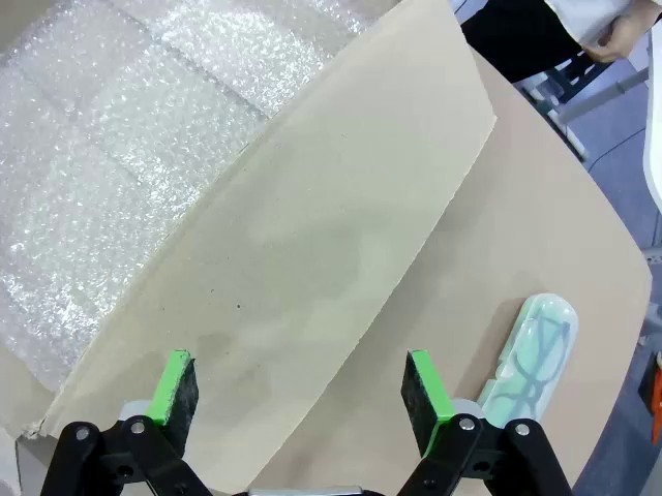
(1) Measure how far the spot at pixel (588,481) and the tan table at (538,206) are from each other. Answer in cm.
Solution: 193.4 cm.
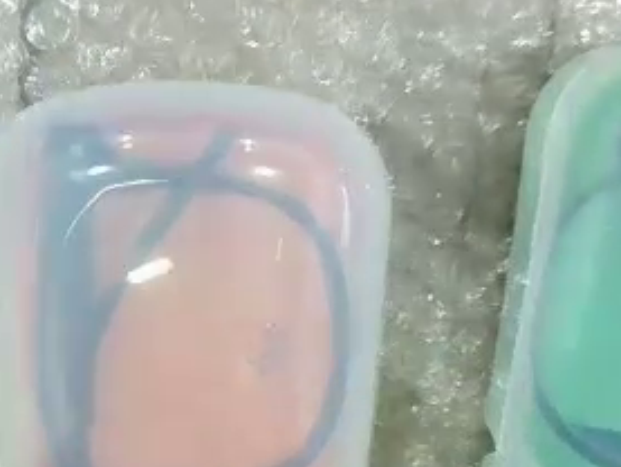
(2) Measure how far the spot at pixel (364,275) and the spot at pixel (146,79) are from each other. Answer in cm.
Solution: 5.1 cm.
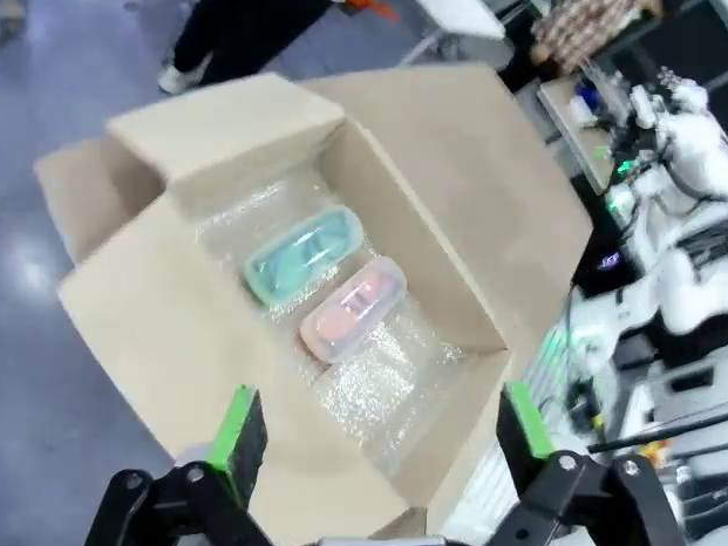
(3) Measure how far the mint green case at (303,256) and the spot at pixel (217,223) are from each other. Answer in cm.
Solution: 10.0 cm.
